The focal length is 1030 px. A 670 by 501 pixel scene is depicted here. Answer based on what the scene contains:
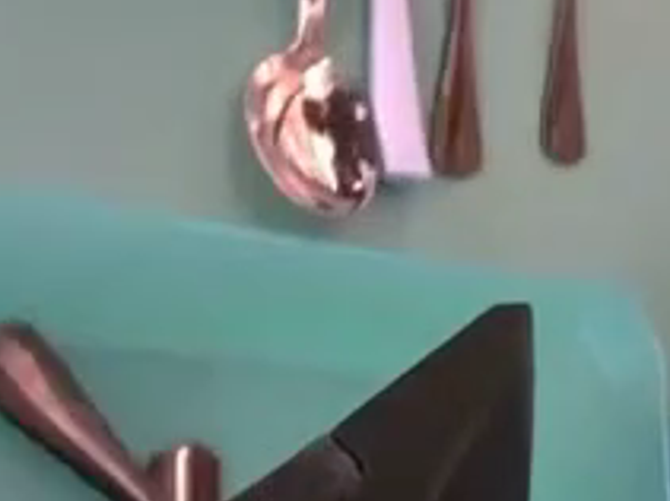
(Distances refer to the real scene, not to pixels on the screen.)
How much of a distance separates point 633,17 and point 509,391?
0.321m

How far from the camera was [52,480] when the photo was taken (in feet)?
0.832

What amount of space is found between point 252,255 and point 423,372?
0.496 ft

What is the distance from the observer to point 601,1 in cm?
37.0

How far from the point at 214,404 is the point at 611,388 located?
0.099 m

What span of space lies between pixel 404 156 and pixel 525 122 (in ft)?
0.181

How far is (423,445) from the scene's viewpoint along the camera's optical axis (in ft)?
0.244

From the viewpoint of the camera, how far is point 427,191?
315 mm

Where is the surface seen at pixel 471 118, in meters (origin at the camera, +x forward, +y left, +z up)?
(0.328, -0.044, 0.042)

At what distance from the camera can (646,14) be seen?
0.377 metres

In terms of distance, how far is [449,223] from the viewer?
1.032 ft

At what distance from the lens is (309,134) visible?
0.299 metres

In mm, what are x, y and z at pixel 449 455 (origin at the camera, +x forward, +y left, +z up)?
(73, -8, -14)

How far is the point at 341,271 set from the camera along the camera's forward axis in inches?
9.70

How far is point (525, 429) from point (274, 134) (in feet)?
0.686

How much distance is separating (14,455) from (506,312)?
0.177m

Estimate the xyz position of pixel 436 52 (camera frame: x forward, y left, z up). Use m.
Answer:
(0.334, -0.033, 0.065)

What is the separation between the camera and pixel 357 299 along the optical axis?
26.3 cm
